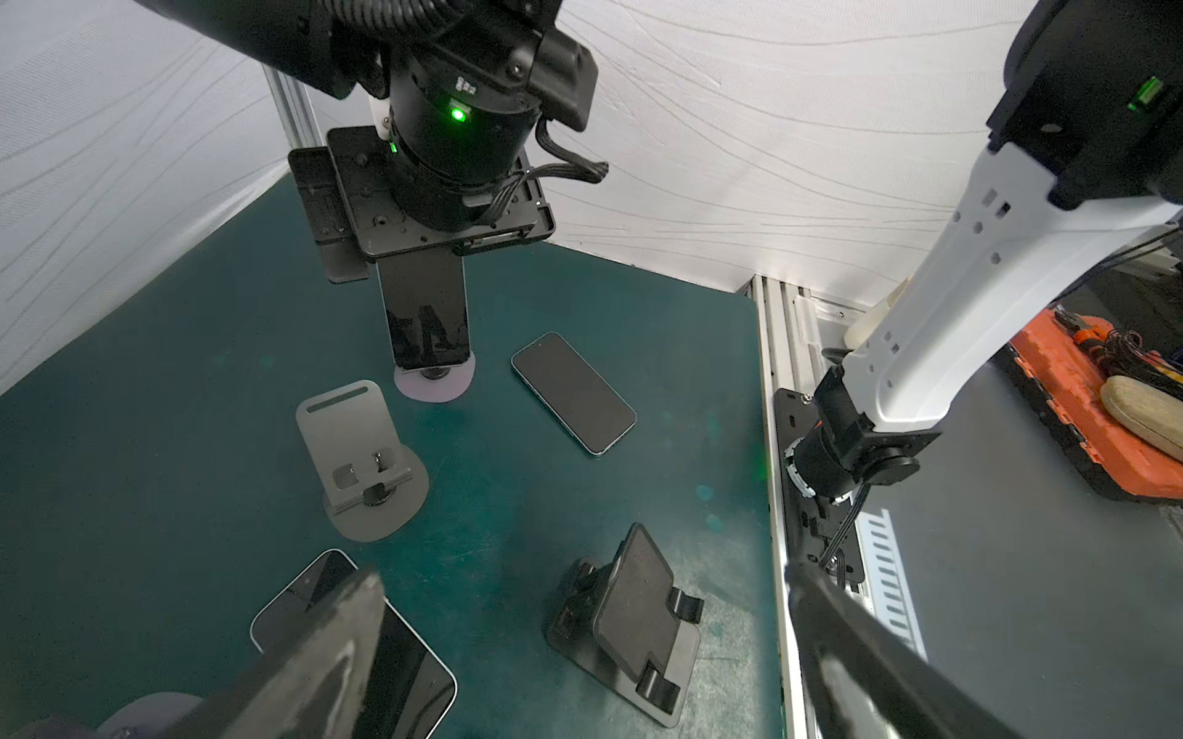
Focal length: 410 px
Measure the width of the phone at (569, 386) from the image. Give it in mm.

about 68 millimetres

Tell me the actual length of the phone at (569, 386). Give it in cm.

about 14.7 centimetres

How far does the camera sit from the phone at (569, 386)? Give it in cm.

about 46.7 centimetres

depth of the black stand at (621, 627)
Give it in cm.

about 25.1 centimetres

